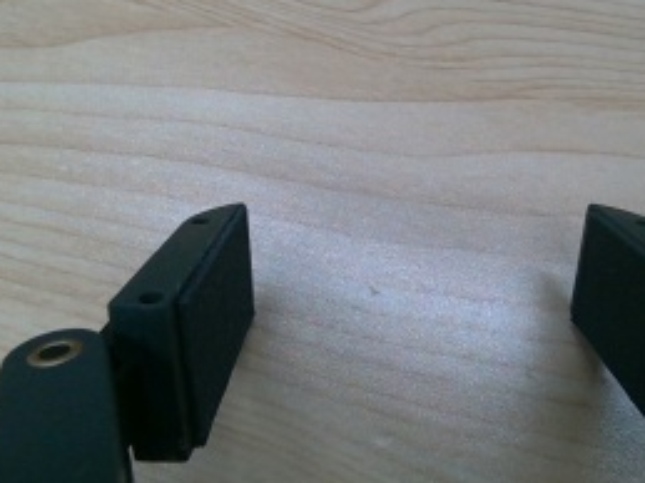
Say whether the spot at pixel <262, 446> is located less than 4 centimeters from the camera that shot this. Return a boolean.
false
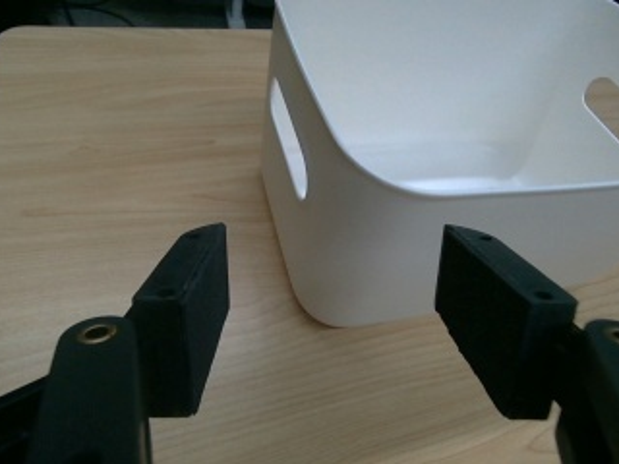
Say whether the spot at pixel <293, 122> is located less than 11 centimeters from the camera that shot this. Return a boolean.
false
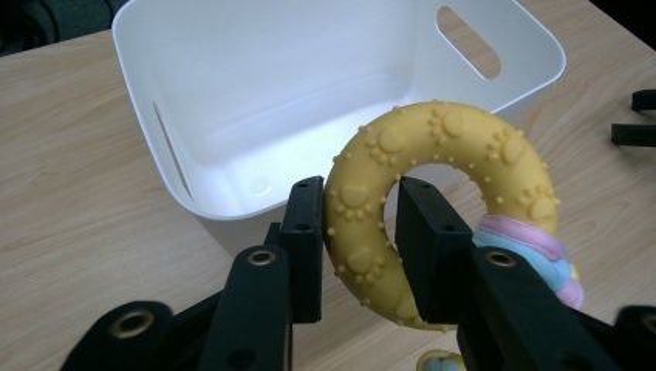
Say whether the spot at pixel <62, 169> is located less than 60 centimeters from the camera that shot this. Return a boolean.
true
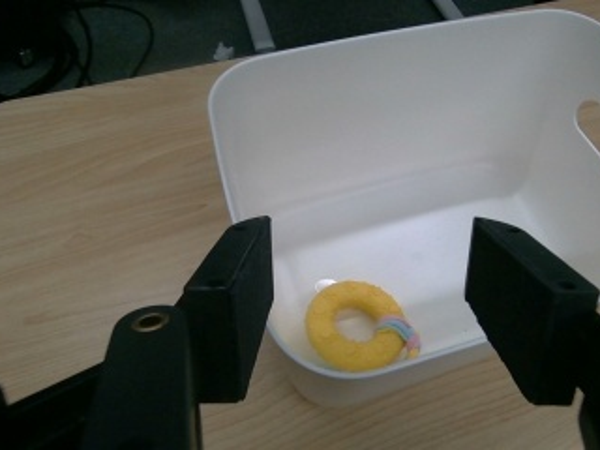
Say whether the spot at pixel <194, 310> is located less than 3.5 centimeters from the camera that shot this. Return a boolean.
false
